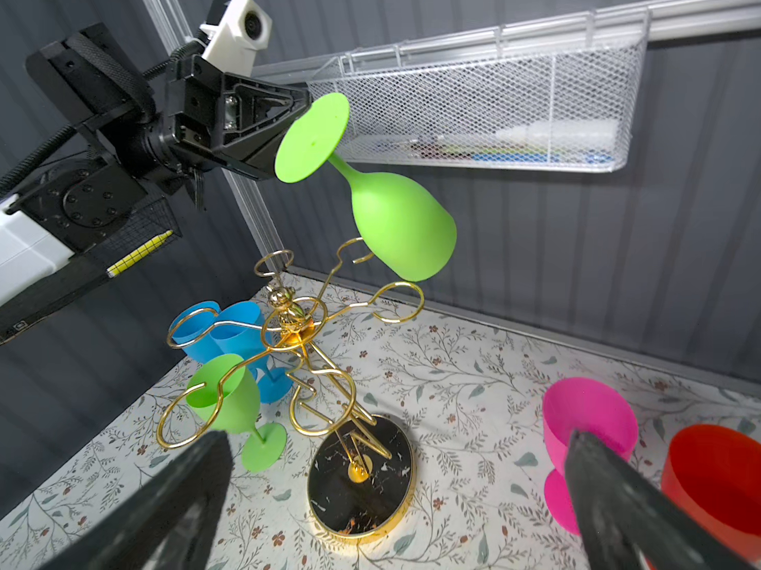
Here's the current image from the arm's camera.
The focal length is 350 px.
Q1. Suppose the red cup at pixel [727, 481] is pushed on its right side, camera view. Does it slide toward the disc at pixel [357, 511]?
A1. yes

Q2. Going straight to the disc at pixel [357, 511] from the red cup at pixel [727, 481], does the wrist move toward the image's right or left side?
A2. left

